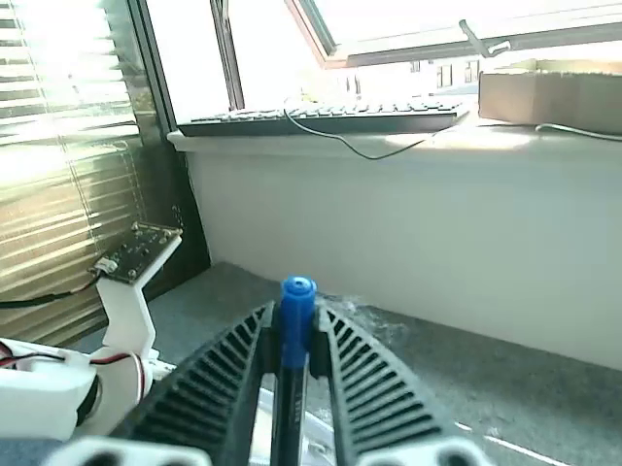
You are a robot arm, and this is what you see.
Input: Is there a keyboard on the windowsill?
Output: Yes, there is.
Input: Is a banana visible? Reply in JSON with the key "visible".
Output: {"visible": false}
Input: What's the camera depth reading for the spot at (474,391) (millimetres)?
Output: 494 mm, roughly.
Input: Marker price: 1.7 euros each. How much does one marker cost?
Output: 1.7 euros
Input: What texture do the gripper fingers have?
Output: The gripper fingers have a ribbed texture with rows of ridges.
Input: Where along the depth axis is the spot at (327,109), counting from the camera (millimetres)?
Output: That's 562 mm.
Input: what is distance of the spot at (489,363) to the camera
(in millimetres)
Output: The camera is 530 mm from the spot at (489,363).
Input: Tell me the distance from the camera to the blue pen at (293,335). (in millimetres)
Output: 123 mm or so.
